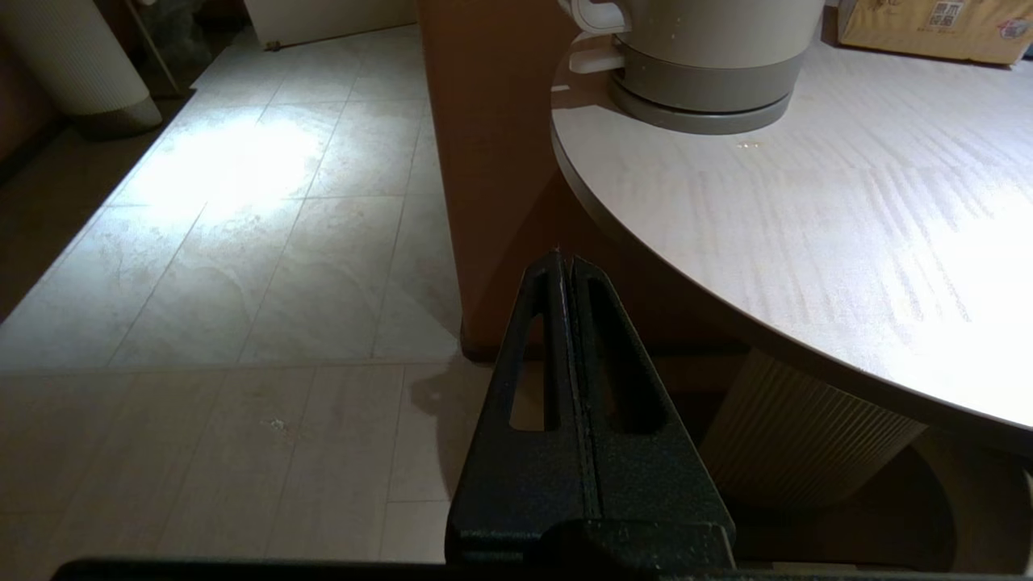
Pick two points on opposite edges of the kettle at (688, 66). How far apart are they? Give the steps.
Physical size ≈ 15.6 cm
Opposite edges: (570, 66), (800, 66)
Size in the image = 800 - 570 = 230 px
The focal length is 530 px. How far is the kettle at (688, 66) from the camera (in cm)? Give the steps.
Distance = focal length × physical size / size in the image = 530 × 15.6 / 230 = 35.9 cm
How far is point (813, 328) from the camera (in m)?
0.258
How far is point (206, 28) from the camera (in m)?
2.093
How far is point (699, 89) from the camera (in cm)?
35.3
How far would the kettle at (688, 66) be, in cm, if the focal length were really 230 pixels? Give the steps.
Distance = focal length × physical size / size in the image = 230 × 15.6 / 230 = 15.6 cm
